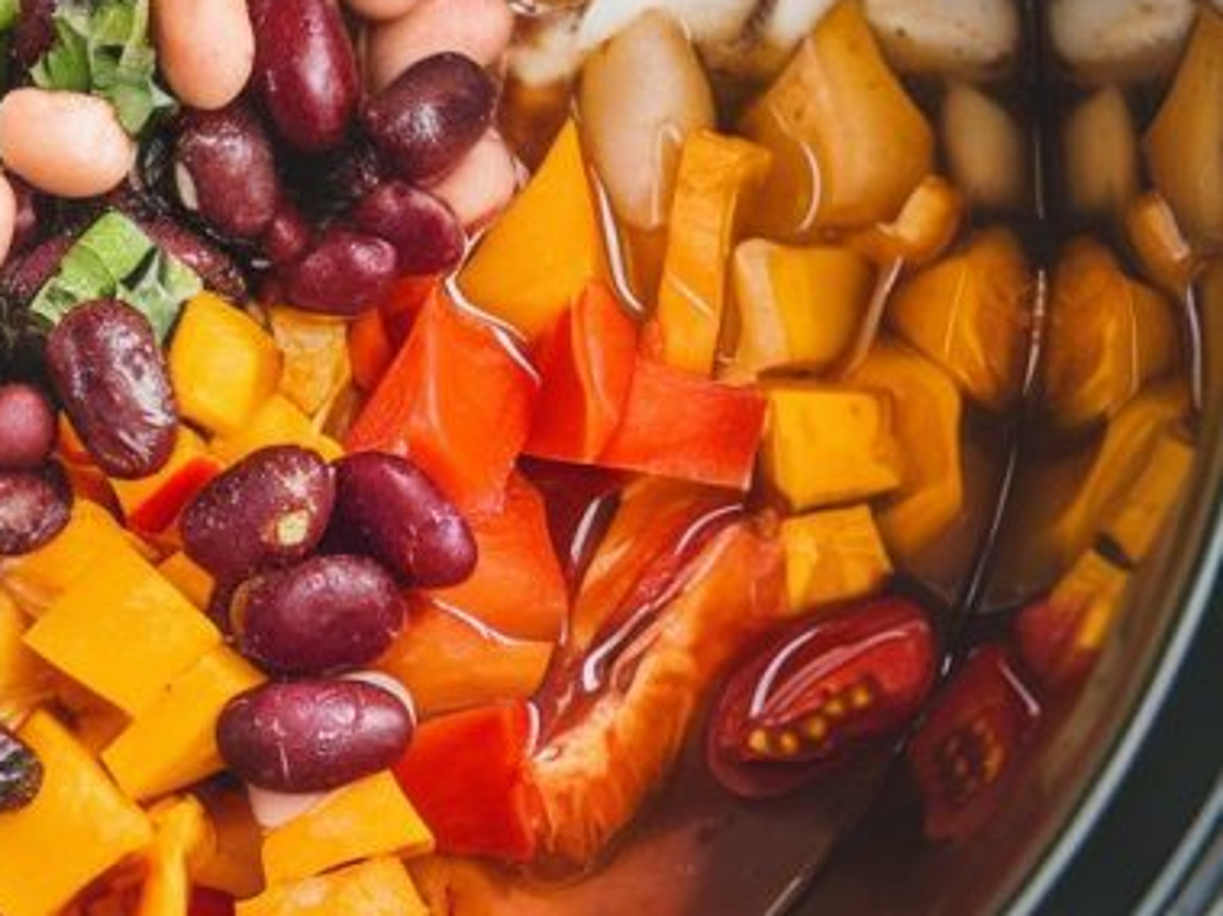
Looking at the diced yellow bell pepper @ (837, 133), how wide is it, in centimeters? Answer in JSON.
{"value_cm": 2.1}
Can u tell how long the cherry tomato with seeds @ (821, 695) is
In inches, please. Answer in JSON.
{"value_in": 1.1}
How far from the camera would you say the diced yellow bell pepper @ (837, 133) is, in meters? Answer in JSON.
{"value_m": 0.521}
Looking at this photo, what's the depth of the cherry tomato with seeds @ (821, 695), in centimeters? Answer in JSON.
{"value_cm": 50.3}
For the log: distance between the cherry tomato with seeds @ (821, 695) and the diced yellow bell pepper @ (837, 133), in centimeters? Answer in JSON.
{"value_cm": 6.4}
